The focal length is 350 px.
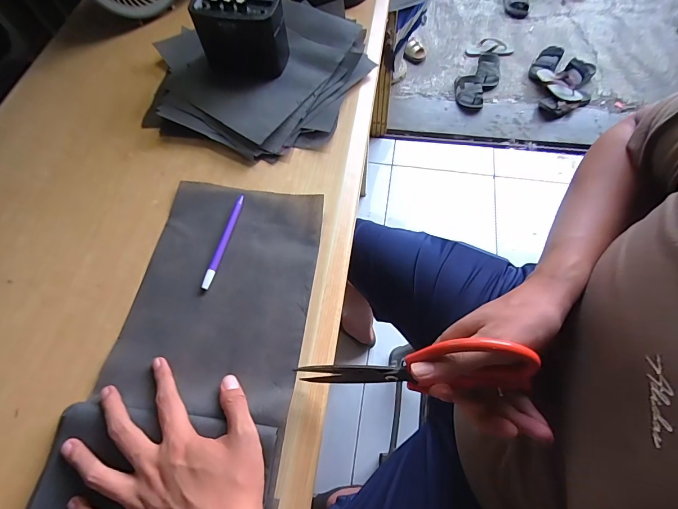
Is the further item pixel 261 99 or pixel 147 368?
pixel 261 99

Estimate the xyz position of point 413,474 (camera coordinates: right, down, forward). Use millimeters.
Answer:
(108, 322, 516)

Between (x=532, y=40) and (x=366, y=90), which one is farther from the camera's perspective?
(x=532, y=40)

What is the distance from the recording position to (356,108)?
55.5 centimetres

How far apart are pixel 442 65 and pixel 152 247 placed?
1.814m

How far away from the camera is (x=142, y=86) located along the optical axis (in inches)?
23.14

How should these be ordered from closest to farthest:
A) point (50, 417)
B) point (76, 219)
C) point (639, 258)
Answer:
1. point (639, 258)
2. point (50, 417)
3. point (76, 219)

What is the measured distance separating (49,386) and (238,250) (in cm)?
24.4

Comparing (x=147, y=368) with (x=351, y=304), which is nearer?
(x=147, y=368)

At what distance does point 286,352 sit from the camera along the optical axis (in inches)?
15.12

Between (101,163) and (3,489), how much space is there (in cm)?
39.8

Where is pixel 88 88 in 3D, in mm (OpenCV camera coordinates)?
(-417, -276, 587)

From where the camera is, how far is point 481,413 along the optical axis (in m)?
0.307

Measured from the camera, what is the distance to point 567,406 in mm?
274

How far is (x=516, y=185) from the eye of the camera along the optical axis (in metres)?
1.406

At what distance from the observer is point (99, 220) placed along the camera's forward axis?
0.465 m

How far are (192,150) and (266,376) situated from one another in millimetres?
342

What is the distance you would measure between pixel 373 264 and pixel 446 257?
4.89 inches

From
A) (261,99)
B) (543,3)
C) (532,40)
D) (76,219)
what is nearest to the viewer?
(76,219)

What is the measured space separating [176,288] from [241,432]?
196 millimetres

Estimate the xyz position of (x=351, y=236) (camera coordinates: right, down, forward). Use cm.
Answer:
(1.6, -2.3, 45.2)

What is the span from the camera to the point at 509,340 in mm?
262

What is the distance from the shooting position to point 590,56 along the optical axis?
1.709 meters
